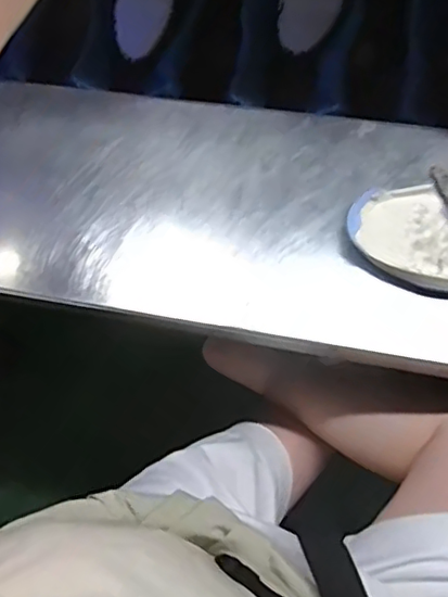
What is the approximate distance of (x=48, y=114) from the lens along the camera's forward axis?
68.4cm

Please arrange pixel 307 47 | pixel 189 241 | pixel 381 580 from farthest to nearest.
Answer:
pixel 307 47 → pixel 189 241 → pixel 381 580

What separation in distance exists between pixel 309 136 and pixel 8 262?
0.335m

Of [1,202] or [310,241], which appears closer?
[310,241]

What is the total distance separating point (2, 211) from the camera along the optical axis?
0.661 metres

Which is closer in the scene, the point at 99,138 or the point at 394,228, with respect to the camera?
the point at 394,228

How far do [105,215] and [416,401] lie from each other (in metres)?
0.389

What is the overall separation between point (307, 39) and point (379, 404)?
43.0cm

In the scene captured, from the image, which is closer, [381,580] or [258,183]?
[381,580]

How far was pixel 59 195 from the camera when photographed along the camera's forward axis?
651 millimetres

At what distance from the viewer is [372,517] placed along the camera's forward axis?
63.5 centimetres

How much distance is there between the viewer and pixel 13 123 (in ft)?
2.271

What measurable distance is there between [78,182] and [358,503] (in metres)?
0.431

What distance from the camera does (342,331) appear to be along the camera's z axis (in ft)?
1.899

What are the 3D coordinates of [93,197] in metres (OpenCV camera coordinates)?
(-0.135, -0.105, 0.642)

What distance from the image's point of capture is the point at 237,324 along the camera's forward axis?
0.592 metres

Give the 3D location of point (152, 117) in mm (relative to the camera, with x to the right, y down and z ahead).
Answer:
(-77, -195, 665)

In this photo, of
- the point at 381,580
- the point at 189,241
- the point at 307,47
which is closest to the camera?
the point at 381,580

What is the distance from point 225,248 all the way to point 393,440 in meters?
0.258

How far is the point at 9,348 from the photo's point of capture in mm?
1344

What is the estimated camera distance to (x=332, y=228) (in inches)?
23.76

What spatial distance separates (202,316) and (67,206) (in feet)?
0.611

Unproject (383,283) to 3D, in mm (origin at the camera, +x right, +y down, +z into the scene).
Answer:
(147, -14, 585)
